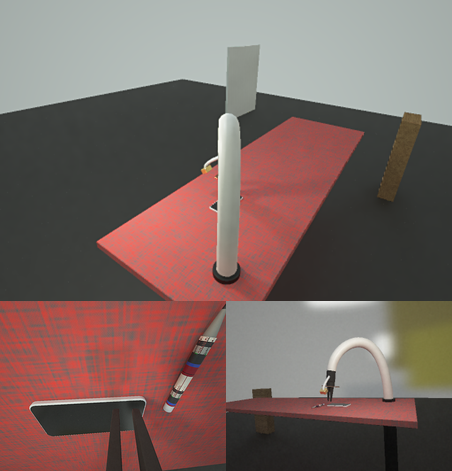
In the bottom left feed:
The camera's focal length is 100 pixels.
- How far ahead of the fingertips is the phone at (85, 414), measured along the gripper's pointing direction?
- That'd be 0.020m.
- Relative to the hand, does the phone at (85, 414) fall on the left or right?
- It's left for the phone at (85, 414).
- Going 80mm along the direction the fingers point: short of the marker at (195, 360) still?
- no
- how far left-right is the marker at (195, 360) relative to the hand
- Roughly 0.073m to the right for the marker at (195, 360).
